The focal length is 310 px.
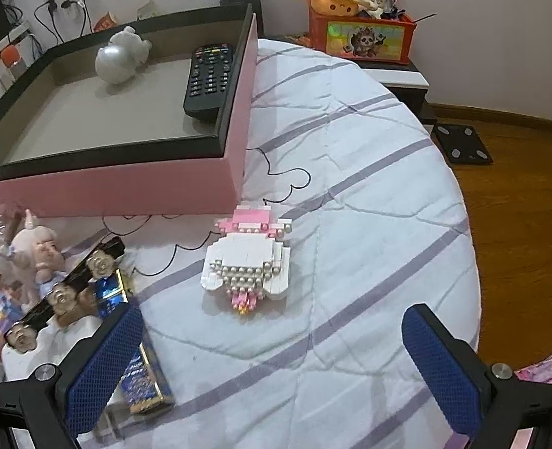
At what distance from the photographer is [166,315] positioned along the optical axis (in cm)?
15.4

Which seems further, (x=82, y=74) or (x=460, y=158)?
(x=460, y=158)

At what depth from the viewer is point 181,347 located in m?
0.144

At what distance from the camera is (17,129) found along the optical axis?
0.255 metres

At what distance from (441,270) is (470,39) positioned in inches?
54.40

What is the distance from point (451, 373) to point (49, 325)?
20.4 centimetres

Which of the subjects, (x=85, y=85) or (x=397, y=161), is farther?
(x=85, y=85)

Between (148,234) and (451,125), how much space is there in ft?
5.050

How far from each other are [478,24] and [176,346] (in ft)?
4.917

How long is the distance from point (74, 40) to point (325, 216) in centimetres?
37.6

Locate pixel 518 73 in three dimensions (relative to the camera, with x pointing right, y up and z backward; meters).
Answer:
(1.237, 0.754, -1.073)

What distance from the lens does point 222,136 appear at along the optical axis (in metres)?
0.150

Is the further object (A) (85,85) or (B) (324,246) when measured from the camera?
(A) (85,85)

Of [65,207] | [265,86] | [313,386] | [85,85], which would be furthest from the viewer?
[85,85]

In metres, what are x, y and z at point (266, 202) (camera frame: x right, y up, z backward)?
(-0.006, 0.014, -0.192)

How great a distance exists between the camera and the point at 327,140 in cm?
22.0

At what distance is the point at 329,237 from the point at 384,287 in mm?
42

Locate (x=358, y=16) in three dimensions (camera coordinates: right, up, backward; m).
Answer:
(0.252, 0.627, -0.763)

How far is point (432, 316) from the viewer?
9.5 cm

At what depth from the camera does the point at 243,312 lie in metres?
0.147

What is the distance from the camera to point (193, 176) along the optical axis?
16.3 cm

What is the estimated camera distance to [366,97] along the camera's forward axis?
250 millimetres

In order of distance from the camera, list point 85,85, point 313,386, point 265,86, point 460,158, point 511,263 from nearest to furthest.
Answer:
point 313,386 < point 265,86 < point 85,85 < point 511,263 < point 460,158
